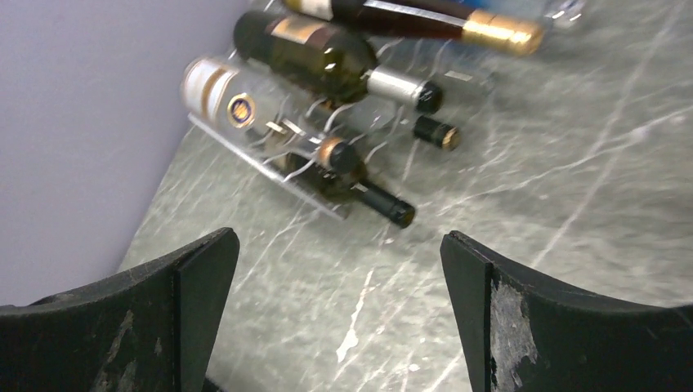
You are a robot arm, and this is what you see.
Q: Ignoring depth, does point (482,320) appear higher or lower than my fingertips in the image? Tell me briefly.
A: In the image, point (482,320) appears lower than the fingertips.
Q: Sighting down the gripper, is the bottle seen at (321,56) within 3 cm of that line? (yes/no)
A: No
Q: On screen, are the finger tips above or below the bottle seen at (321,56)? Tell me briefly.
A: In the frame, the finger tips are below the bottle seen at (321,56).
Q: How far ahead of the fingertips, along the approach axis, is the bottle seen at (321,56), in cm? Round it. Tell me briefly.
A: Approx. 25 cm.
